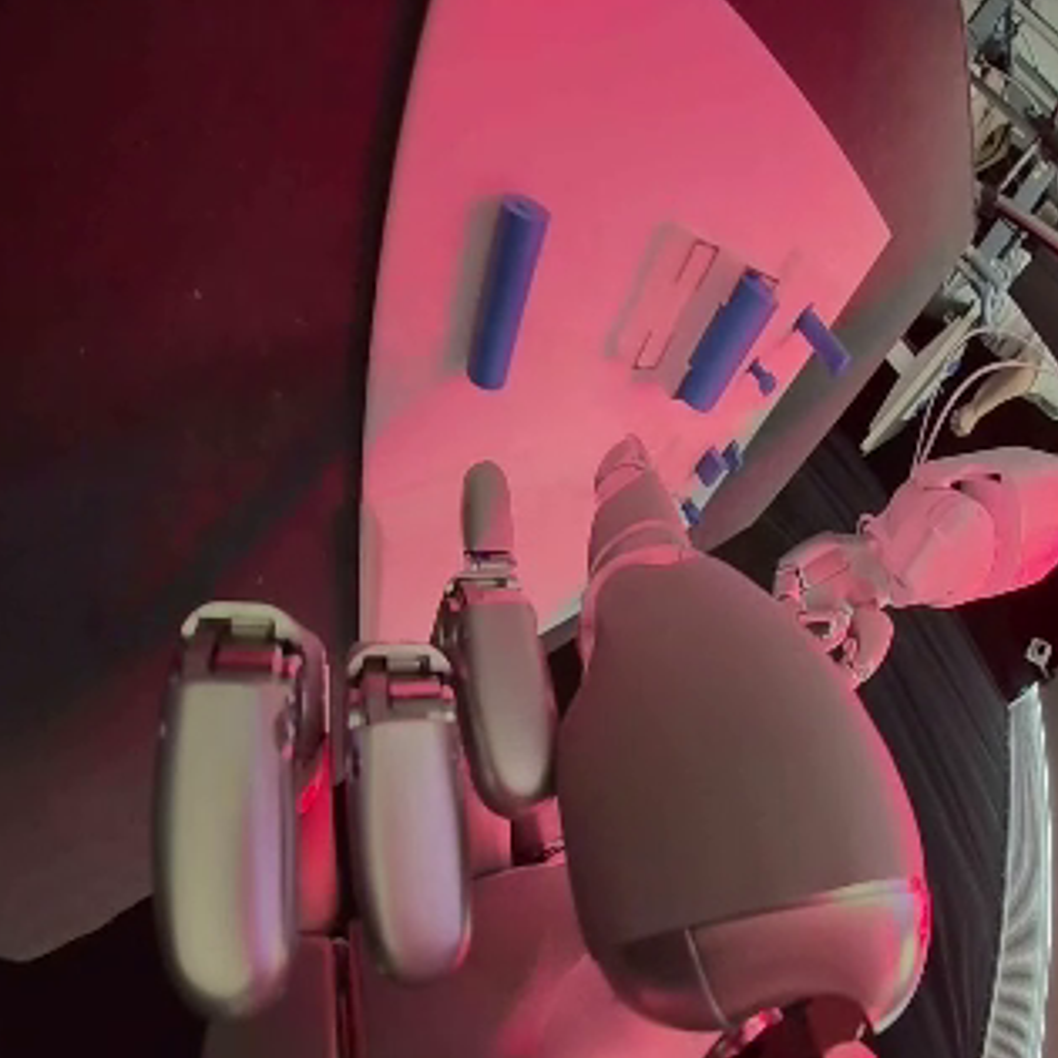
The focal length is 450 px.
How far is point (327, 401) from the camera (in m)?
0.12
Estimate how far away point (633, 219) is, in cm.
14.3
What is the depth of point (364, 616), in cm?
21.9
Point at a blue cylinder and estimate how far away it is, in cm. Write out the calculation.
Pixel: (522, 226)
Opposite edges: (481, 387), (528, 198)
Apparent span = √((528 − 481)² + (387 − 198)²) = 195 px
Real span ≈ 5.0 cm
Distance from the camera = focal length × real span ÷ apparent span = 450 × 5.0 ÷ 195 = 11.5 cm
